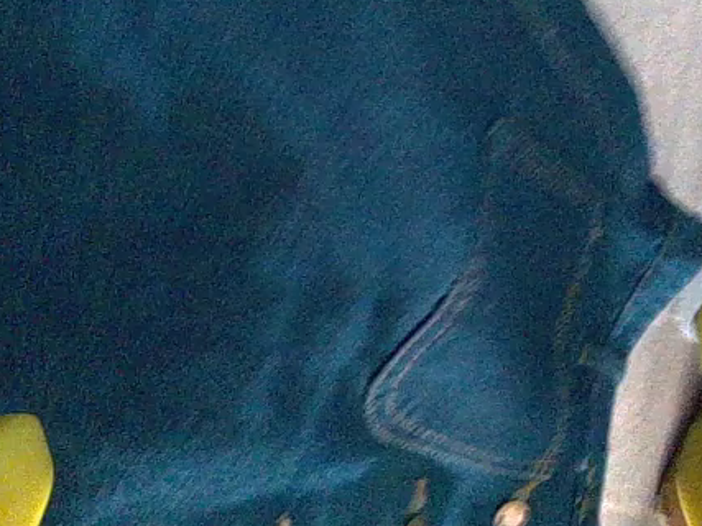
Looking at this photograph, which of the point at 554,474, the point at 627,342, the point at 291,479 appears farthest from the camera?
the point at 627,342

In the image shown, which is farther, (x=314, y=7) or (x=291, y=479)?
(x=291, y=479)

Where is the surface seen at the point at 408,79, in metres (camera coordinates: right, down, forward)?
(0.016, -0.052, 0.177)

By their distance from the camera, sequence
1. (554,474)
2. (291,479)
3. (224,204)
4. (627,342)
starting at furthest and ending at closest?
1. (627,342)
2. (554,474)
3. (291,479)
4. (224,204)

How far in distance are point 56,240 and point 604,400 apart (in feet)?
1.012

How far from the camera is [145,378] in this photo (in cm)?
14.2

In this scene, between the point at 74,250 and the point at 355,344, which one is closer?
the point at 74,250

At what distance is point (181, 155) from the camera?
0.133 meters

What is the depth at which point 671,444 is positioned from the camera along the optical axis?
0.532m

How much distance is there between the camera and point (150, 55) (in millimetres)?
123

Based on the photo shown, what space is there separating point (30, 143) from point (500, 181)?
0.156 metres

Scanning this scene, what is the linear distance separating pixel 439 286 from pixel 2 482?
0.147m

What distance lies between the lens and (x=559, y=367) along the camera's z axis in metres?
0.296

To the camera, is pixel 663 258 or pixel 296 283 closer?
pixel 296 283

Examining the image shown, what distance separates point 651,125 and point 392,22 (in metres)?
0.221

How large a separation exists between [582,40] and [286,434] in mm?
185

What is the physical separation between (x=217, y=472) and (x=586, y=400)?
0.225m

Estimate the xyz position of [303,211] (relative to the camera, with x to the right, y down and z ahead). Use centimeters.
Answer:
(-1.2, -1.3, 16.1)

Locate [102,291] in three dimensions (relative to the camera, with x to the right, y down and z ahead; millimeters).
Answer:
(-50, 6, 130)

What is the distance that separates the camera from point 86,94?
0.383ft

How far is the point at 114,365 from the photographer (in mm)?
136

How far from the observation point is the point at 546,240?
0.848ft

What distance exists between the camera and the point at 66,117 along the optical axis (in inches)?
4.57
